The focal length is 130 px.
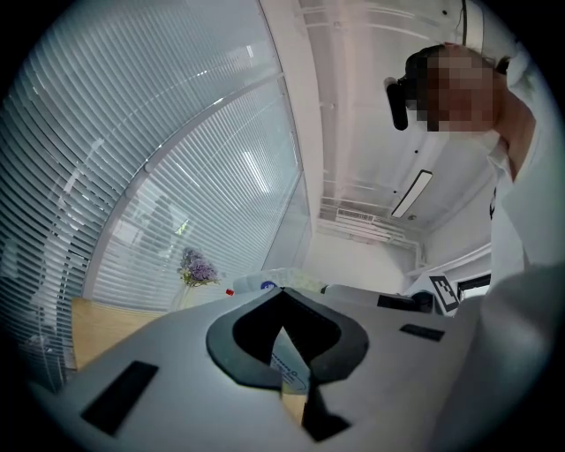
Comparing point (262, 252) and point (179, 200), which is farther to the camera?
point (262, 252)

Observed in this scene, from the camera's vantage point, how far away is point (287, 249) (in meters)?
1.84

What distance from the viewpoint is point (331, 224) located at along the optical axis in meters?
3.63

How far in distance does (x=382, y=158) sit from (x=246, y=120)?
8.946 ft

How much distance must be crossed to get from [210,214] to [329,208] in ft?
11.87

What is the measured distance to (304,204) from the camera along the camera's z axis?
7.035ft

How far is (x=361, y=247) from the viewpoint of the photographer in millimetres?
3423

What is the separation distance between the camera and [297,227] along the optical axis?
203.9cm

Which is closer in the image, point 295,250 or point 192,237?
point 192,237

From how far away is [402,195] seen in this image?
8.249ft

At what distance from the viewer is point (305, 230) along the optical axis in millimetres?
2695

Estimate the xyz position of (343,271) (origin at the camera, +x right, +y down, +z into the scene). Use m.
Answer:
(1.593, 1.217, 3.185)

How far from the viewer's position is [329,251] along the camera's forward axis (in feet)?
11.54

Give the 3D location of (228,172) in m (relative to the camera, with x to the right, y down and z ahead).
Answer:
(-0.283, -0.273, 0.642)

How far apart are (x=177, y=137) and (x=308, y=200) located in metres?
2.13

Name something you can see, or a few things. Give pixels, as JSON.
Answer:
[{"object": "pack", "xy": [289, 364]}]

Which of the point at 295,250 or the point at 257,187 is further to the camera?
the point at 295,250

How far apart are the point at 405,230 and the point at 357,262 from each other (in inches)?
65.68
